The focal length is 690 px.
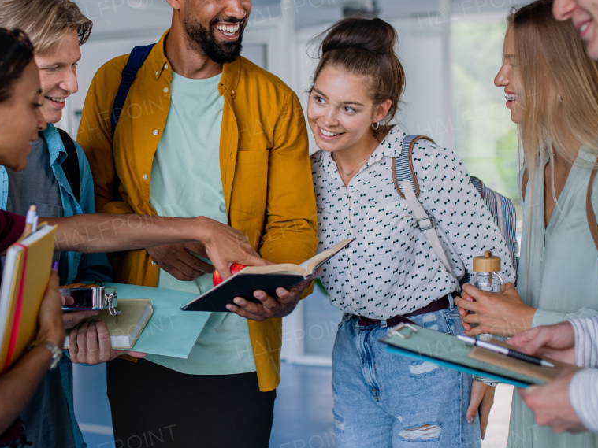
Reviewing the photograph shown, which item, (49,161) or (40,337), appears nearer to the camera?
(40,337)

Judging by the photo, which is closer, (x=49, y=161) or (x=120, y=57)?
(x=49, y=161)

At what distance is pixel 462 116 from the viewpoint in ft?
22.4

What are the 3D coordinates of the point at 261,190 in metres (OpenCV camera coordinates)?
(-0.11, -0.10, 2.02)

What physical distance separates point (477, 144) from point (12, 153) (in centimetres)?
652

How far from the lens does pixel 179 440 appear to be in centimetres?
204

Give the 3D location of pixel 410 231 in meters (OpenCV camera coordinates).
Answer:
(0.31, 0.02, 1.97)

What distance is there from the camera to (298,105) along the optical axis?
2.13 meters

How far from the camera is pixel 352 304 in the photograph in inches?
77.1

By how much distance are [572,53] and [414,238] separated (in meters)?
0.63

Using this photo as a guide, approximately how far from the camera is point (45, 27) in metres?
1.60

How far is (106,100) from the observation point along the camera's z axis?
2.06 m

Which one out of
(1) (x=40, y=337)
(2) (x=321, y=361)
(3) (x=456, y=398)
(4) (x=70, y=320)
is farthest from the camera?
(2) (x=321, y=361)

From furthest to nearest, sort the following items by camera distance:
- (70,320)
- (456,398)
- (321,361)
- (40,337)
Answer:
(321,361)
(456,398)
(70,320)
(40,337)

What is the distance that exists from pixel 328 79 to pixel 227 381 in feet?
3.05

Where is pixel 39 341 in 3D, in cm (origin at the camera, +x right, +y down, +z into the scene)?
(-48, 22, 124)

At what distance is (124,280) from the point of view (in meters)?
2.08

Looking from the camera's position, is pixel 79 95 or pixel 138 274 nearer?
pixel 138 274

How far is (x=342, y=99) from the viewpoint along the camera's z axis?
6.48 feet

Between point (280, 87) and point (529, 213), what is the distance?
2.70ft

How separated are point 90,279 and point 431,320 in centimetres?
96

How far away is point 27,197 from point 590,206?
4.42 ft

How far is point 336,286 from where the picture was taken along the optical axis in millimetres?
1987
